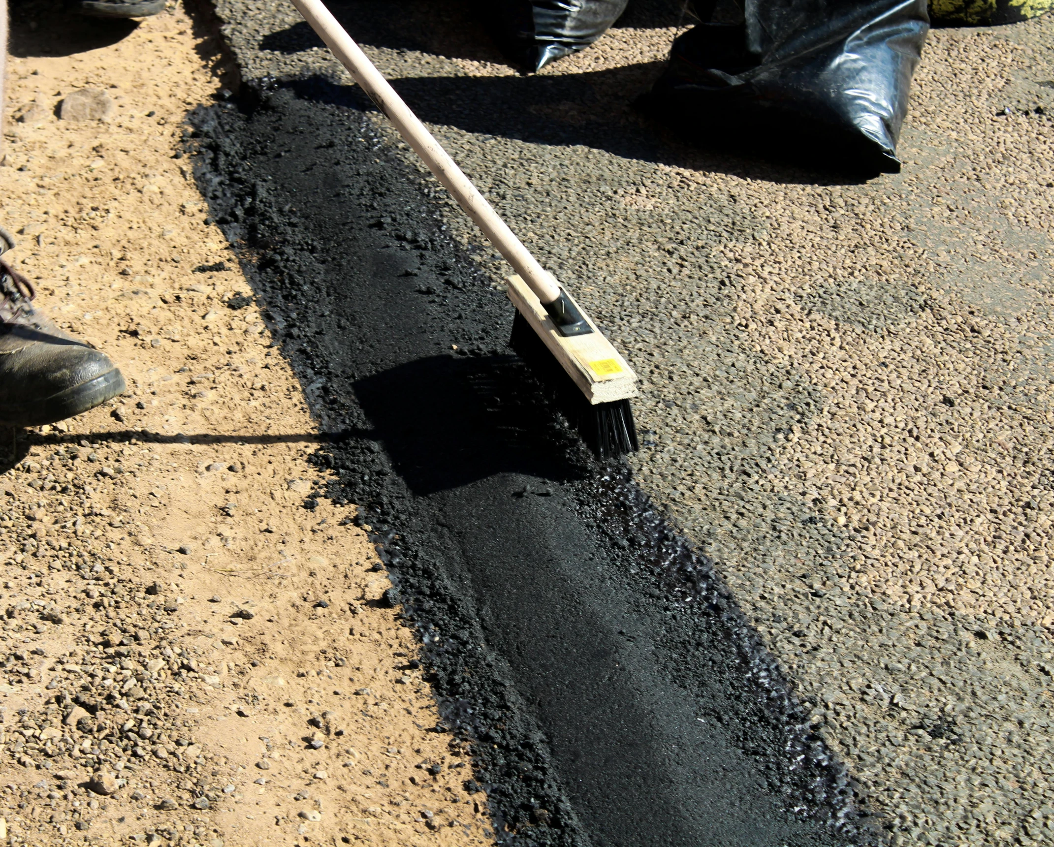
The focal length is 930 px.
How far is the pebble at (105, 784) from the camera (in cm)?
164.1
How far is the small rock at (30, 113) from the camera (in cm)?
324.0
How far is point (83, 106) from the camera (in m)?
3.291
